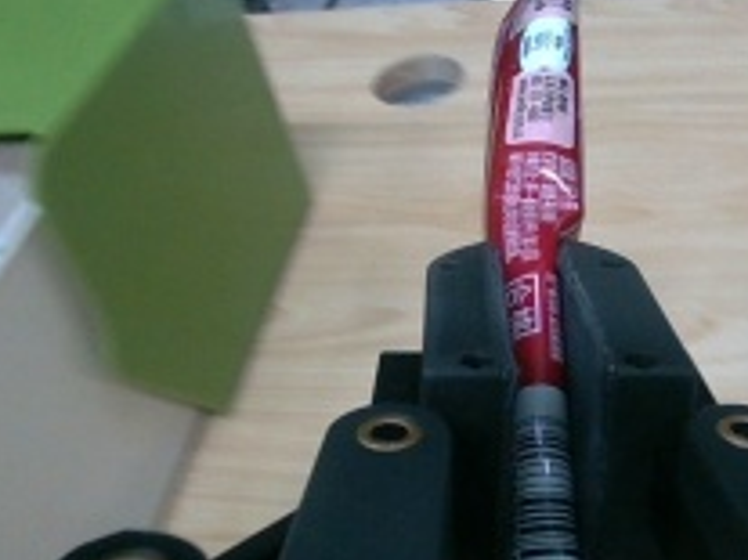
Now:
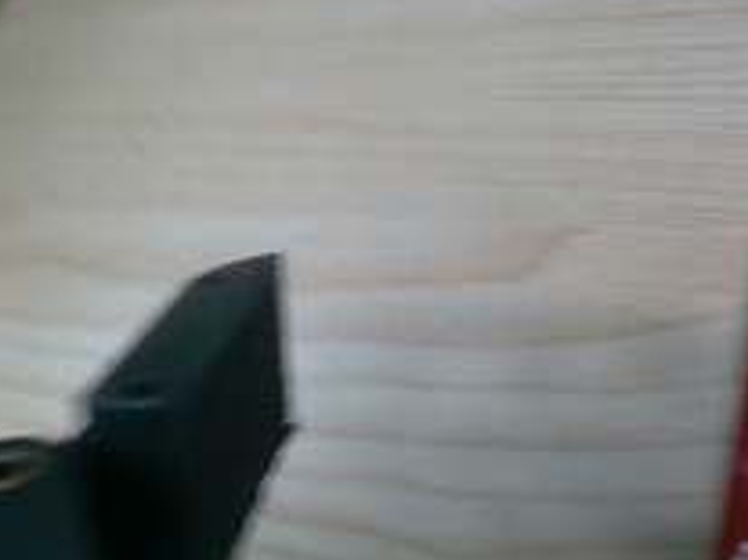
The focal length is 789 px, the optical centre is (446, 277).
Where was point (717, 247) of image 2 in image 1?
out of view
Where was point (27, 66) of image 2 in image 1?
[298, 403]
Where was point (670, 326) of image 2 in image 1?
out of view
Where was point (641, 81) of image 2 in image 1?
out of view
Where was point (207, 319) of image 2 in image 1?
on the gripper
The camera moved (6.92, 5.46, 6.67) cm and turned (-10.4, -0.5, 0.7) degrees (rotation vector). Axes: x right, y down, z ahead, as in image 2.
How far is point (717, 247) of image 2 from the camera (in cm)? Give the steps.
In image 1: out of view, so can't triangulate
Estimated depth: about 15.1 cm
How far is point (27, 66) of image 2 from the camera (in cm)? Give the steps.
In image 1: (298, 403)
Lens distortion: small
Corrected for the turn = (298, 403) rotated by (10.4, 0.5, -0.7) degrees = (308, 260)
Parallax in x = 308 - 27 = 281 px
Pixels from centre = 308 - 446 = -138 px
Depth = (focal length * move right - pixels from centre * move ahead) / parallax = (789 * 6.92 - (-138) * 6.67) / 281 = (5459.88 - (-920.46)) / 281 = 6380.34 / 281 = 22.7 cm
